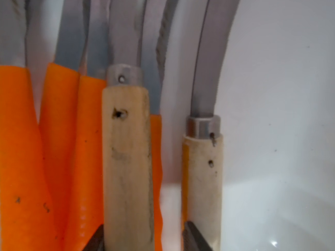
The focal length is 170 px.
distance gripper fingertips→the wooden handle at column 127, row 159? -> 5.1 cm.
